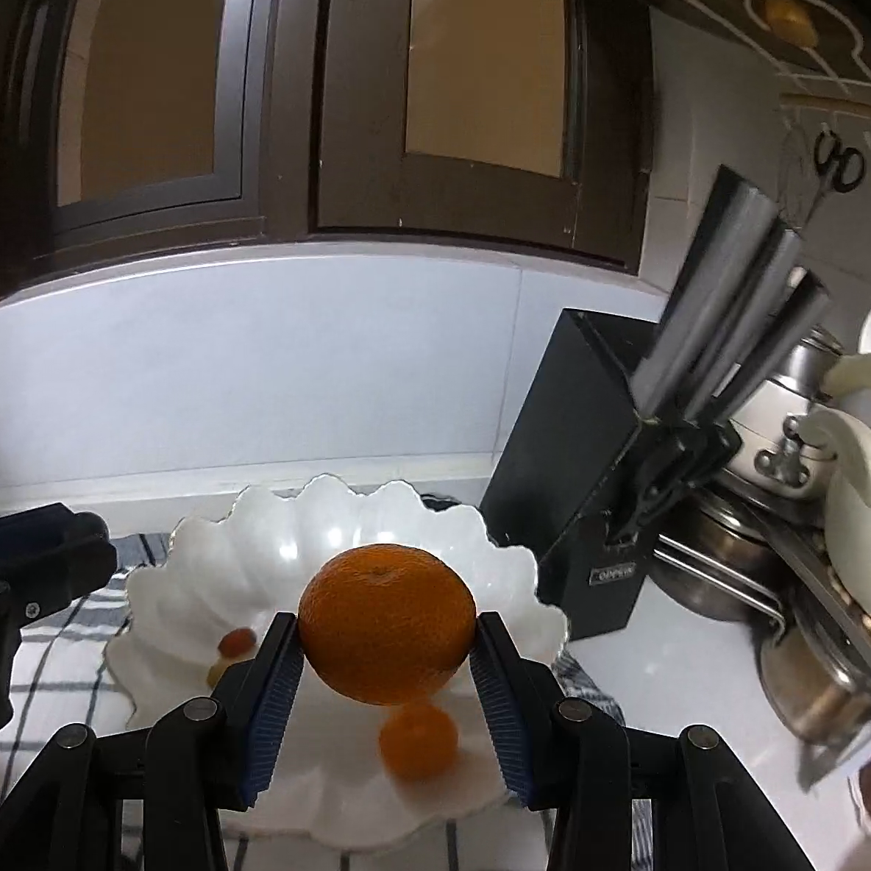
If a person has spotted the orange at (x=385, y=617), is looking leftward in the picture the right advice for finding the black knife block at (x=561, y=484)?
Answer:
No
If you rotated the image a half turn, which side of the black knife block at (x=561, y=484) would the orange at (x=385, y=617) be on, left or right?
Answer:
Right
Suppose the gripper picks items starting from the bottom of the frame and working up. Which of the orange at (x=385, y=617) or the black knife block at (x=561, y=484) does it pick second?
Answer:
The black knife block
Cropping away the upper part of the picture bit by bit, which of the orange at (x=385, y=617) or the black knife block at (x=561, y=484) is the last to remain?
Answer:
The orange
